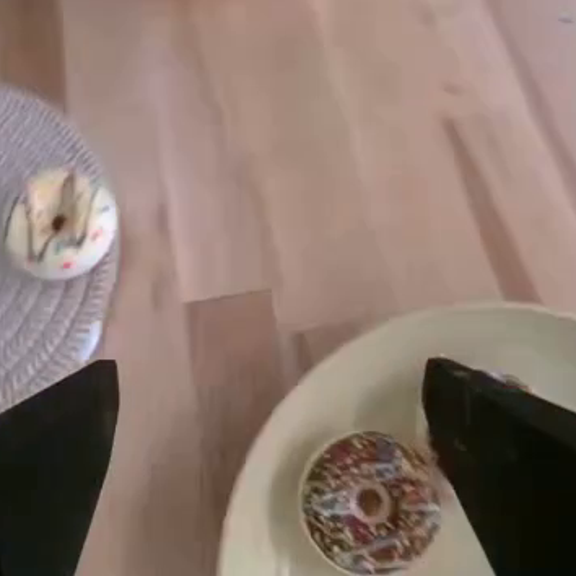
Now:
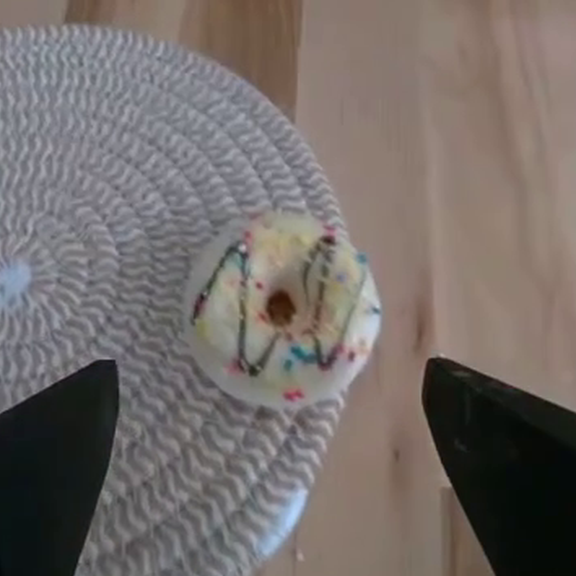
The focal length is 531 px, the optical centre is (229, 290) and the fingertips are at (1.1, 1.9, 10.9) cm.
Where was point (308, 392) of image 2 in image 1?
[73, 262]
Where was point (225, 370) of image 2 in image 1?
[25, 264]
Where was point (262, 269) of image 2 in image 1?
[39, 204]
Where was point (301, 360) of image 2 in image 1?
[65, 245]
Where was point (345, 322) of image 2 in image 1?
[86, 219]
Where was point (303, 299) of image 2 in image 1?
[62, 213]
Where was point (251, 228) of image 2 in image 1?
[27, 182]
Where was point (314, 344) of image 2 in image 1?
[71, 235]
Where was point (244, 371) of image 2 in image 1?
[35, 261]
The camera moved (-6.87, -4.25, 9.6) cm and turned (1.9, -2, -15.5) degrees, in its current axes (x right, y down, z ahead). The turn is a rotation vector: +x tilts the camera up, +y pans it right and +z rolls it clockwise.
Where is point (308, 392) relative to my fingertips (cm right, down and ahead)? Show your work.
Same point in image 1: (73, 262)
Lens distortion: small
Corrected for the turn = (73, 262) rotated by (-1.9, 2, 15.5) degrees = (104, 242)
Shift in x = 104 − 308 = -204 px
Pixels from centre = 104 − 229 = -125 px
Depth = (focal length × move right − pixels from centre × move ahead) / shift = (531 × (-6.87) − (-125) × 9.6) / (-204) = (-3647.97 − (-1200)) / (-204) = -2447.97 / (-204) = 12.0 cm
Right of the camera = (x − centre x) × depth / focal length = (308 − 229) × 12.0 / 531 = 1.8 cm
Down from the camera = (y − centre y) × depth / focal length = (392 − 290) × 12.0 / 531 = 2.3 cm
From the fingertips = (right, down, depth) − fingertips = (1.8, 2.3, 12.0) − (1.1, 1.9, 10.9) = (0.7, 0.4, 1.1) cm
Would the fingertips close on that exact spot? maybe
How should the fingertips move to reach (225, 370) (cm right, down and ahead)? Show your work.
Same point in image 1: (25, 264)
Lens distortion: small
Corrected for the turn = (25, 264) rotated by (-1.9, 2, 15.5) degrees = (58, 231)
Shift in x = 58 − 225 = -167 px
Pixels from centre = 58 − 229 = -171 px
Depth = (focal length × move right − pixels from centre × move ahead) / shift = (531 × (-6.87) − (-171) × 9.6) / (-167) = (-3647.97 − (-1641.6)) / (-167) = -2006.37 / (-167) = 12.0 cm
Right of the camera = (x − centre x) × depth / focal length = (225 − 229) × 12.0 / 531 = -0.1 cm
Down from the camera = (y − centre y) × depth / focal length = (370 − 290) × 12.0 / 531 = 1.8 cm
From the fingertips = (right, down, depth) − fingertips = (-0.1, 1.8, 12.0) − (1.1, 1.9, 10.9) = (-1.2, -0.1, 1.1) cm
Would the fingertips close on that exact spot? maybe
